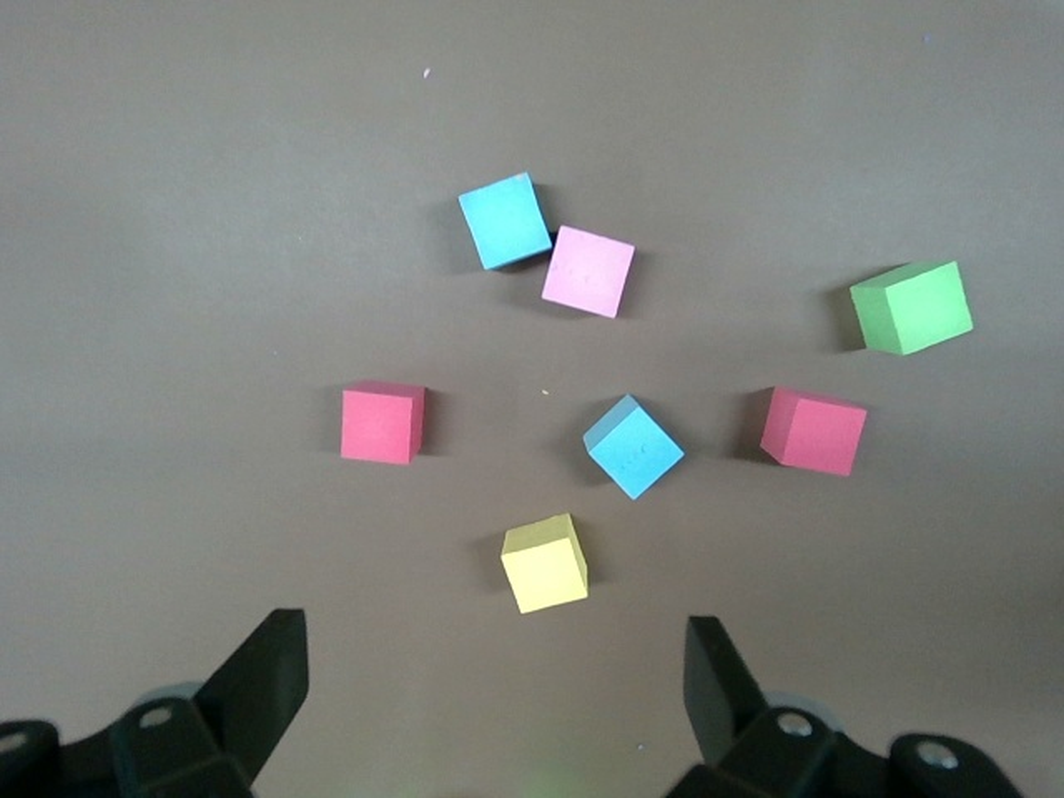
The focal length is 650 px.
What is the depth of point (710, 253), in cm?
57.5
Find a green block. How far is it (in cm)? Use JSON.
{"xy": [915, 306], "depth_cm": 52.3}
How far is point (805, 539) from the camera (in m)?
0.62
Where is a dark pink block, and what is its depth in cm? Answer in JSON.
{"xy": [383, 424], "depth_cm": 54.5}
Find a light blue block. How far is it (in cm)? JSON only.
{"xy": [504, 216], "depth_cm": 51.3}
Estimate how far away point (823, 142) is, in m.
0.56
